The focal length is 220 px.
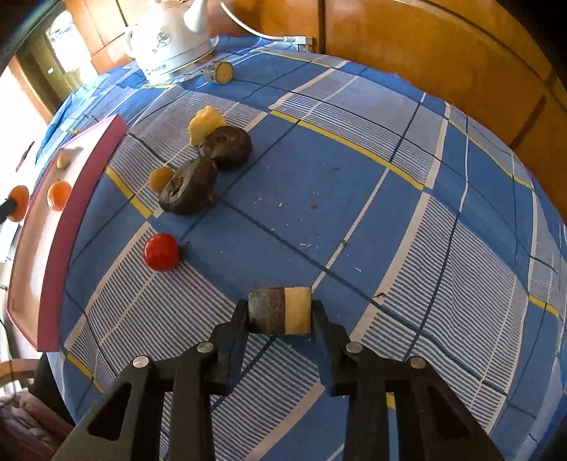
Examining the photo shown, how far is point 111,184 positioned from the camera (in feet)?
0.523

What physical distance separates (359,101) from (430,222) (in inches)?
6.29

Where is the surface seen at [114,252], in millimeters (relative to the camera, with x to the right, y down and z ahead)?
(-140, 4, 147)

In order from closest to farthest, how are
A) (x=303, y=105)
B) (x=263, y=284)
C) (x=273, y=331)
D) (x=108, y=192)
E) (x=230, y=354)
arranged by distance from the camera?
(x=230, y=354) < (x=273, y=331) < (x=263, y=284) < (x=108, y=192) < (x=303, y=105)

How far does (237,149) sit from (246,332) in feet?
0.423

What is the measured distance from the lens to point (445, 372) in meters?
0.100

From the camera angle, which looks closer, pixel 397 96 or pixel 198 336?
pixel 198 336

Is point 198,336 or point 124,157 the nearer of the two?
point 198,336

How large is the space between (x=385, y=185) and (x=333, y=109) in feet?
0.345

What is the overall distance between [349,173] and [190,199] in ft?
0.399

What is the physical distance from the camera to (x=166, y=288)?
13.6 centimetres

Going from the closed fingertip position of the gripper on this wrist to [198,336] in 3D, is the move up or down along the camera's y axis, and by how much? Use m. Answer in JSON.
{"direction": "down", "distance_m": 0.020}

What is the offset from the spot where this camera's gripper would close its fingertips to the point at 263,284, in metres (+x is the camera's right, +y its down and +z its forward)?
(-0.011, -0.013, 0.005)

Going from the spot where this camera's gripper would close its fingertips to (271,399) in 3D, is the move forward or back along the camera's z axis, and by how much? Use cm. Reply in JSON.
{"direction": "back", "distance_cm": 2.2}

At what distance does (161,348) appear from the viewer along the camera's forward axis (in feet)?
0.394

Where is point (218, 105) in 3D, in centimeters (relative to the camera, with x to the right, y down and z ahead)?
(-7.0, -16.2, 20.5)

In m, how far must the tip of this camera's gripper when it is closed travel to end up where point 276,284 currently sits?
0.014

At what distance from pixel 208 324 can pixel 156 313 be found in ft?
0.134

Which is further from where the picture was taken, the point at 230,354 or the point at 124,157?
the point at 124,157

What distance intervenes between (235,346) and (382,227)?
0.404ft

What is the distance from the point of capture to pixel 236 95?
0.211m

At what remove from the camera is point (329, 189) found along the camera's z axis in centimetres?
15.6

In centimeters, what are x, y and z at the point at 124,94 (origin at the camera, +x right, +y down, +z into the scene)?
(-33.1, -32.7, 28.7)

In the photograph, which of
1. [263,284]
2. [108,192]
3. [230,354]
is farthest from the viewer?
[108,192]

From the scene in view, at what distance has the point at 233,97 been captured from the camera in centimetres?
20.9

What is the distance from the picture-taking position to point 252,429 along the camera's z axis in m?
0.099

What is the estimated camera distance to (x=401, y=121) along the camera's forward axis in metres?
0.181
